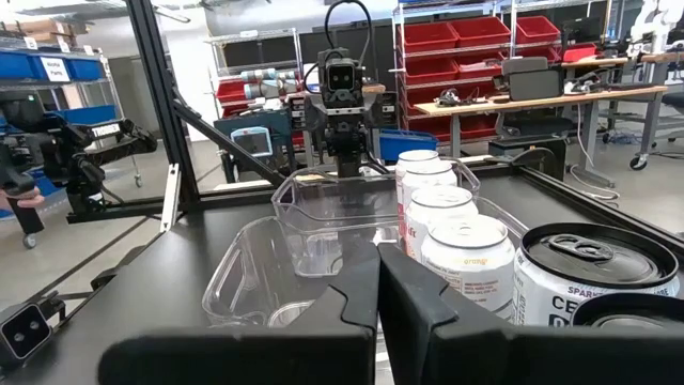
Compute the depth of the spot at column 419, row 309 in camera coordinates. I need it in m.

approximately 0.065 meters

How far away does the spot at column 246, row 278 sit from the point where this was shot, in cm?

approximately 33.2 centimeters

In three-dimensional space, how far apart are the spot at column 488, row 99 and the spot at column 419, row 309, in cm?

approximately 285.1 centimeters

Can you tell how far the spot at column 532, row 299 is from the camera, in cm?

approximately 14.8 centimeters

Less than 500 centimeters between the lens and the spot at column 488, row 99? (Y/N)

Y

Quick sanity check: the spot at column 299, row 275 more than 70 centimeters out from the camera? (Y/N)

N

